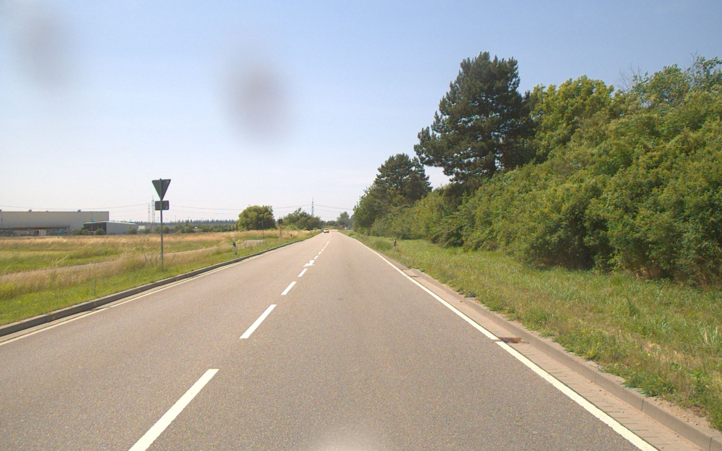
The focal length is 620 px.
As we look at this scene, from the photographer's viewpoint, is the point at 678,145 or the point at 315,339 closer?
the point at 315,339

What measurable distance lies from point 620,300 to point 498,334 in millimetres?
3818

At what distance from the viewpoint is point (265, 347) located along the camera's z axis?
8.17 m

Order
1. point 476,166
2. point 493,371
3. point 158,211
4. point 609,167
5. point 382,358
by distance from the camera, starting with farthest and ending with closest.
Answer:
point 476,166 → point 158,211 → point 609,167 → point 382,358 → point 493,371

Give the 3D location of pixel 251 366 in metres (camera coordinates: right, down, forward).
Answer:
(-1.25, 1.54, 7.14)

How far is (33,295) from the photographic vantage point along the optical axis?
15.4m

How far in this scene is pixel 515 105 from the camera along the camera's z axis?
4297 cm

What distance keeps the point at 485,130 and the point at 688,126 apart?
23407 mm

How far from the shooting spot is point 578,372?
6761 millimetres

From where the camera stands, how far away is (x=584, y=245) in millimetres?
20501

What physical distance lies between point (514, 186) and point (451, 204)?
929 cm

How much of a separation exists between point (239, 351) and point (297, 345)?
0.78m

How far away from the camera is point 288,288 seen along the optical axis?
16.8 m

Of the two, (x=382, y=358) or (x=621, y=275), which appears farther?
(x=621, y=275)

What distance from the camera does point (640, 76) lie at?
85.4ft

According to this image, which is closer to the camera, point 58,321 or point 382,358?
point 382,358

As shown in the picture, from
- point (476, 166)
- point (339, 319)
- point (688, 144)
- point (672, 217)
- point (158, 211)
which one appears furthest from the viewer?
point (476, 166)

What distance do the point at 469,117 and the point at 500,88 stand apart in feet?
8.92

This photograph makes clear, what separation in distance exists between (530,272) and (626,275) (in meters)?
4.44

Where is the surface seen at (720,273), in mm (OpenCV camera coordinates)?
(7263, 918, 12524)

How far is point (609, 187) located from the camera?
56.9ft

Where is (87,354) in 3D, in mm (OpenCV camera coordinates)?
(-3661, 1642, 8416)

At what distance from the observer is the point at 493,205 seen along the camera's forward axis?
33.3 meters
